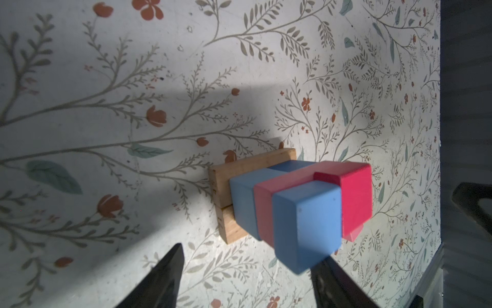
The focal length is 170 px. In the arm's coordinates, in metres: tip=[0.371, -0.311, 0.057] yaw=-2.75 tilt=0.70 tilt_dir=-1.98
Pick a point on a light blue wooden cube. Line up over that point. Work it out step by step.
Light blue wooden cube: at (306, 205)
Going straight down, the gripper lands at: (222, 232)
Error right in the picture ≈ 0.008 m
Error up in the picture ≈ 0.031 m
Picture right, in the arm's axes = (cos(yaw), sin(yaw)) = (cos(-2.75), sin(-2.75)) = (-0.924, -0.382)
Picture up, in the arm's axes = (-sin(yaw), cos(yaw)) = (0.382, -0.924)
Move = error right × picture right + error up × picture up = 0.008 × (-0.924, -0.382) + 0.031 × (0.382, -0.924) = (0.004, -0.032) m
New position = tip + move = (0.371, -0.311) + (0.004, -0.032) = (0.375, -0.343) m
Distance to move = √(0.004² + (-0.032)²) = 0.032 m
Lined up to begin with (within 0.02 m)? 0.032 ≥ 0.02, so no
